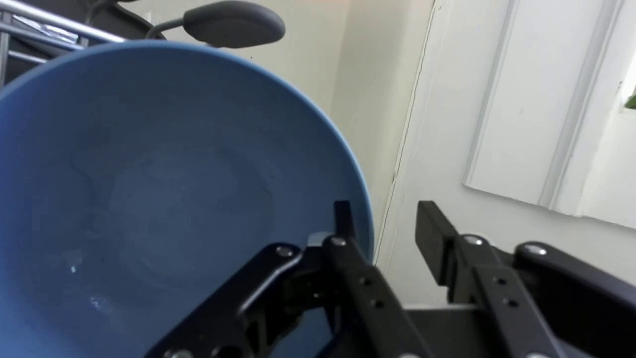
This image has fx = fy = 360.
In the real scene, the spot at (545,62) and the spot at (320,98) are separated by 215 mm, point to point.
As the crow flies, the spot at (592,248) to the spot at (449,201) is 119 mm.
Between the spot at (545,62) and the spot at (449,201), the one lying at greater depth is the spot at (449,201).
